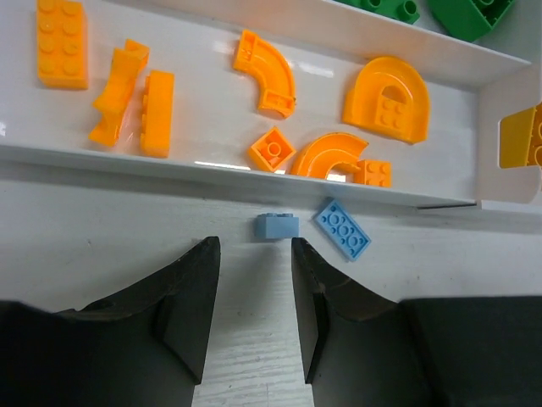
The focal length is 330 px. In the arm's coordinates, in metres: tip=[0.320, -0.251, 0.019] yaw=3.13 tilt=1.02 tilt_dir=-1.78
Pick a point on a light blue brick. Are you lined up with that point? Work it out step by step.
Light blue brick: pixel (277, 225)
Going straight down, the gripper lands at: (253, 244)
Gap right in the image ≈ 0.008 m
Gap up in the image ≈ 0.008 m
Image right, in the arm's axes = (cos(yaw), sin(yaw)) = (cos(3.13), sin(3.13)) = (-1.000, 0.012)
Image up, in the arm's axes = (-sin(yaw), cos(yaw)) = (-0.012, -1.000)
Move = gap right × image right + gap up × image up = 0.008 × (-1.000, 0.012) + 0.008 × (-0.012, -1.000) = (-0.008, -0.008) m
Goal = tip + move = (0.320, -0.251) + (-0.008, -0.008) = (0.312, -0.259) m
Distance to move = √((-0.008)² + (-0.008)²) = 0.011 m
Lined up (within 0.02 m)? 0.011 < 0.02, so yes
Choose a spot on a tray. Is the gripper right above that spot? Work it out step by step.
Tray: pixel (169, 166)
Going straight down, the gripper lands at: (253, 244)
Gap right in the image ≈ -0.039 m
Gap up in the image ≈ 0.029 m
Image right, in the arm's axes = (cos(yaw), sin(yaw)) = (cos(3.13), sin(3.13)) = (-1.000, 0.012)
Image up, in the arm's axes = (-sin(yaw), cos(yaw)) = (-0.012, -1.000)
Move = gap right × image right + gap up × image up = -0.039 × (-1.000, 0.012) + 0.029 × (-0.012, -1.000) = (0.039, -0.029) m
Goal = tip + move = (0.320, -0.251) + (0.039, -0.029) = (0.359, -0.280) m
Distance to move = √(0.039² + (-0.029)²) = 0.049 m
Lined up (within 0.02 m)? 0.049 ≥ 0.02, so no
